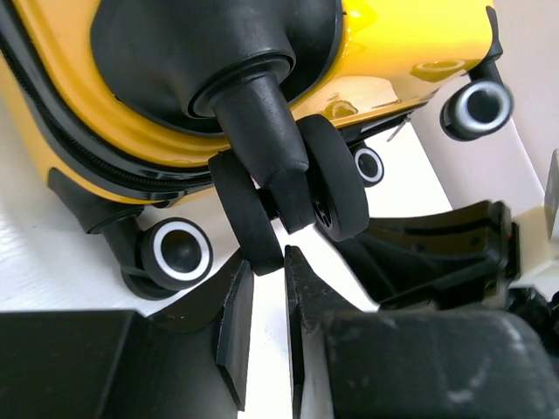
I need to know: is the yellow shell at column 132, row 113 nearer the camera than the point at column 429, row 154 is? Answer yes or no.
yes

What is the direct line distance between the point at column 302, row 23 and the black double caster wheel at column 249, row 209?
The real-world distance between the point at column 302, row 23 and the black double caster wheel at column 249, row 209 is approximately 65 mm.

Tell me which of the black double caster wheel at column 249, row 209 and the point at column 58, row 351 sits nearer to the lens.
Of the black double caster wheel at column 249, row 209 and the point at column 58, row 351, the one in front from the camera's view is the point at column 58, row 351.

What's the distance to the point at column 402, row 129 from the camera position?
The estimated depth of the point at column 402, row 129 from the camera is 630 mm.

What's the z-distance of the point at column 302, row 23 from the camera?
The distance between the lens and the point at column 302, row 23 is 112 mm.

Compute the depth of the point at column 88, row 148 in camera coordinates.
Looking through the camera, the point at column 88, row 148 is about 141 mm away.

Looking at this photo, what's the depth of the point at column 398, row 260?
The distance between the lens and the point at column 398, row 260 is 231 mm.

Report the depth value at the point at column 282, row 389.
The camera sees the point at column 282, row 389 at a depth of 325 mm.

